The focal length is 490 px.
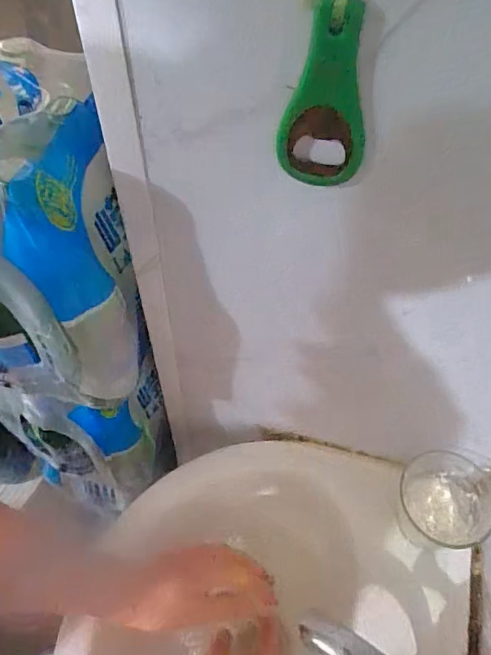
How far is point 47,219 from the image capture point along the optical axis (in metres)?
0.305

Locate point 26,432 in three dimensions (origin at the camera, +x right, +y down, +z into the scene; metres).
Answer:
(-0.274, 0.132, 0.626)

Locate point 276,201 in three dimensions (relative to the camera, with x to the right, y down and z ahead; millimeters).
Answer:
(19, -76, 290)

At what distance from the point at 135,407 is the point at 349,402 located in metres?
0.253

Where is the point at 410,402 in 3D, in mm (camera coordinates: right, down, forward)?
(151, 68, 438)

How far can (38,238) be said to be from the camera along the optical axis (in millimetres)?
309

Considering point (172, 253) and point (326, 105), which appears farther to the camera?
point (172, 253)

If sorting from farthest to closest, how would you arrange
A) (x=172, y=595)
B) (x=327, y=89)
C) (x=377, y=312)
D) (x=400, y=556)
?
1. (x=400, y=556)
2. (x=172, y=595)
3. (x=377, y=312)
4. (x=327, y=89)

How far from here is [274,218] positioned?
0.301 meters

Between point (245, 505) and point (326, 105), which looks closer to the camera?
point (326, 105)

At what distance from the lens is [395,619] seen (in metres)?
0.459

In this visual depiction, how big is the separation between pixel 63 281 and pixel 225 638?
373 millimetres

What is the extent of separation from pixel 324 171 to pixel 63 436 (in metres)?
0.454

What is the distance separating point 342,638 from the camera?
0.401 metres

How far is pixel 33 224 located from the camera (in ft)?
0.991

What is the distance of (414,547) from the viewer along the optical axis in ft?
1.604

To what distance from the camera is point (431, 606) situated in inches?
18.04

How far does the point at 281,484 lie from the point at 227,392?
129 millimetres

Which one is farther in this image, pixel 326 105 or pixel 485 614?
pixel 485 614

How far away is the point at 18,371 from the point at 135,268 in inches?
5.87

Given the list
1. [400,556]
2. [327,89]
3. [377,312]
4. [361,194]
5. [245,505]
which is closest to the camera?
[327,89]

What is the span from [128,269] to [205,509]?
298mm

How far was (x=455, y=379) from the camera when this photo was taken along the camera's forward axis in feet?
1.293
